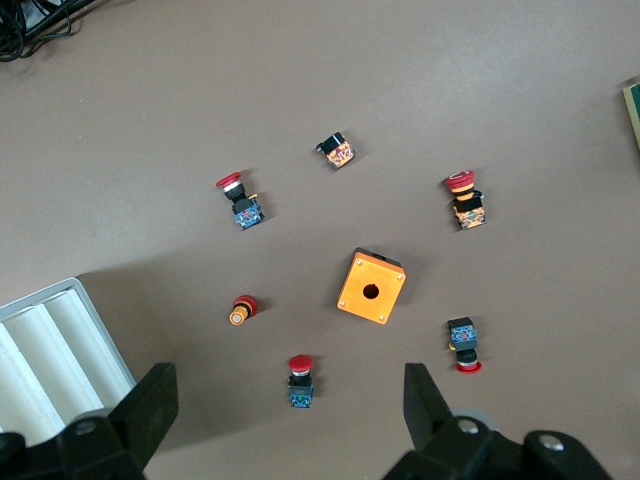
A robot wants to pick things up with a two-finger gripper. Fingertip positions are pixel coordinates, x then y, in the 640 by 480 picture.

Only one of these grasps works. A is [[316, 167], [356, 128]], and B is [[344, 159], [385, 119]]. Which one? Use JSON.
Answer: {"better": "A", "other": "finger_hits_object"}

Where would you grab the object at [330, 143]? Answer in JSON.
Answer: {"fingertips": [[323, 163], [351, 135]]}

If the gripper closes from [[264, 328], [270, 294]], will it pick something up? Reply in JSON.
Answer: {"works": false, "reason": "misses"}

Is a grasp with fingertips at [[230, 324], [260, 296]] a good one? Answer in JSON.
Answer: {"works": true}

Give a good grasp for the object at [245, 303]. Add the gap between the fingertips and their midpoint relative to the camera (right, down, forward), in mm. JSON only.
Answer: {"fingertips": [[230, 298], [257, 317]], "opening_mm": 50, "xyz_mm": [-121, 97, 598]}

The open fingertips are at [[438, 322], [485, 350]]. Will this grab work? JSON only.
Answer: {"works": true}

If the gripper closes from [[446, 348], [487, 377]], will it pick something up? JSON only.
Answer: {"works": false, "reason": "slips"}

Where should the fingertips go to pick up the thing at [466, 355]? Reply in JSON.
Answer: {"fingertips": [[442, 346], [480, 339]]}

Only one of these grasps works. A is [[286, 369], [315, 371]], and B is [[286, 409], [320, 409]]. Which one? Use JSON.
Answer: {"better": "A", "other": "misses"}

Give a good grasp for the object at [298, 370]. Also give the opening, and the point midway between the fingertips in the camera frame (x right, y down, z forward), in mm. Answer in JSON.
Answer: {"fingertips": [[284, 378], [318, 379]], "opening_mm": 56, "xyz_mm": [-34, 217, 626]}

